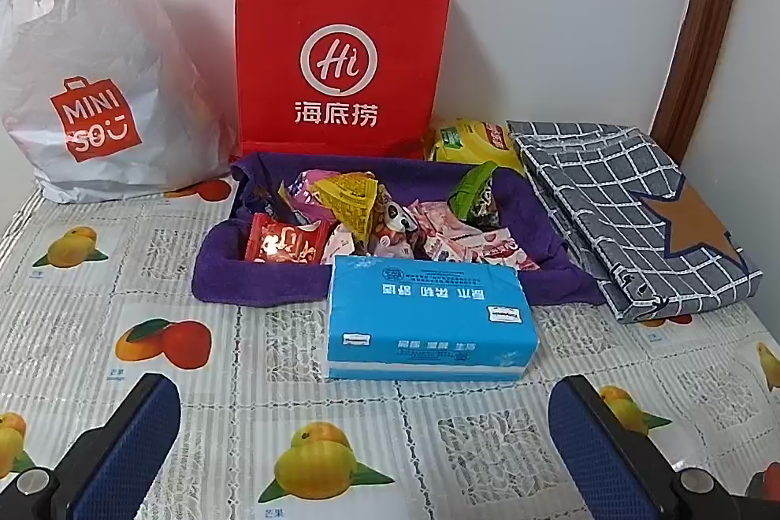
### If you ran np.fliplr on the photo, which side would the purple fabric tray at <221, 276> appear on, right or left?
Right.

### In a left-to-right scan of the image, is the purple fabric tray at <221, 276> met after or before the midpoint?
Before.

